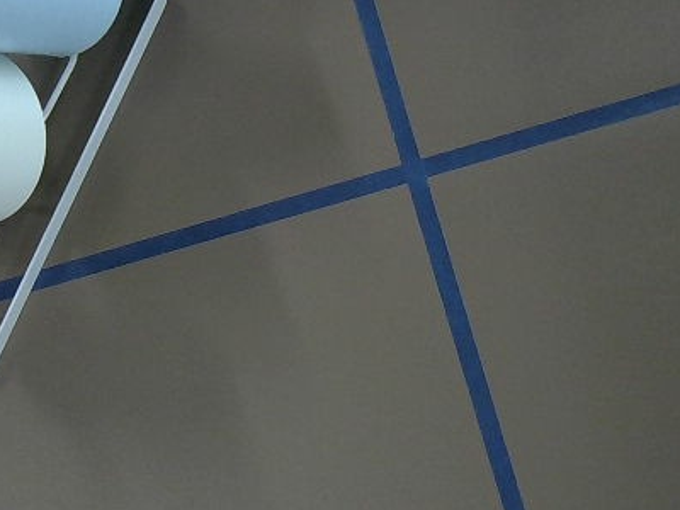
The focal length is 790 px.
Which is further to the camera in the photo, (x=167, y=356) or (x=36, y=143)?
(x=167, y=356)

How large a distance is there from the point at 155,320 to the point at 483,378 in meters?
0.170

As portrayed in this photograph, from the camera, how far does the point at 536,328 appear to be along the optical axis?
15.92 inches

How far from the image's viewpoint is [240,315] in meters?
0.408

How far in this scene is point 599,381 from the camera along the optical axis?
0.403 m

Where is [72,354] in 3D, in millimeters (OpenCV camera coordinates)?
(-141, 52, 409)

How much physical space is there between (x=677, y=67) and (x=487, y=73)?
0.308 ft

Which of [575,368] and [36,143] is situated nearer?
[36,143]

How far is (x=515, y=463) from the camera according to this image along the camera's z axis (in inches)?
15.88

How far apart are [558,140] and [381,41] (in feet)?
0.338

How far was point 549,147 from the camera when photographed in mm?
406

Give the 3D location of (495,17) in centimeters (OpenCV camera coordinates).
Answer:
(8.0, -12.2, 40.8)

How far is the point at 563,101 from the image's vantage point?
407 millimetres

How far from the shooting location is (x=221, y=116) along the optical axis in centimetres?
41.0

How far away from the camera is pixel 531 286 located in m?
0.405

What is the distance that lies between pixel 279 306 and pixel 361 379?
0.183ft

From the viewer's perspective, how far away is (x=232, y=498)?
0.406 m

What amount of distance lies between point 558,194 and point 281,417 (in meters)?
0.180

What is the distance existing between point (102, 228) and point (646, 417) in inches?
11.47

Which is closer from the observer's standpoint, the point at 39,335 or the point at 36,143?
the point at 36,143

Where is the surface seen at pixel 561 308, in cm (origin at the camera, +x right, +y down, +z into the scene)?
(11.0, 2.7, 40.4)
